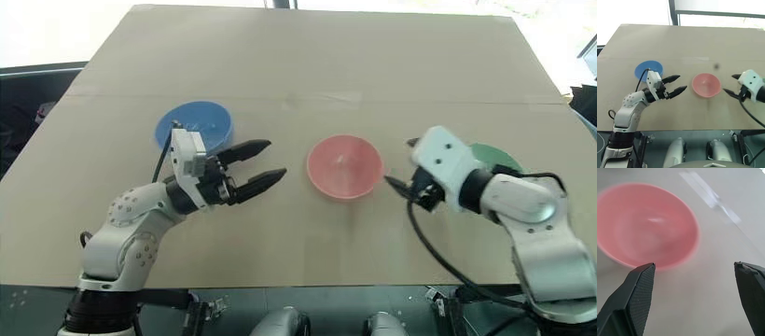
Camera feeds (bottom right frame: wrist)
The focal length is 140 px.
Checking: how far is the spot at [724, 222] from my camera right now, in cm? 34.1 cm.
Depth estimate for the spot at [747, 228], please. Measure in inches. 14.3 in.
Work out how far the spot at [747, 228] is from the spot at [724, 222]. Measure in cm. 7.2 cm.
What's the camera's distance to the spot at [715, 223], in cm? 32.7 cm.
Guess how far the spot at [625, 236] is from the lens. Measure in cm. 21.6 cm.
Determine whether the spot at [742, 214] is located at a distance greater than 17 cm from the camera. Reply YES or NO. YES.
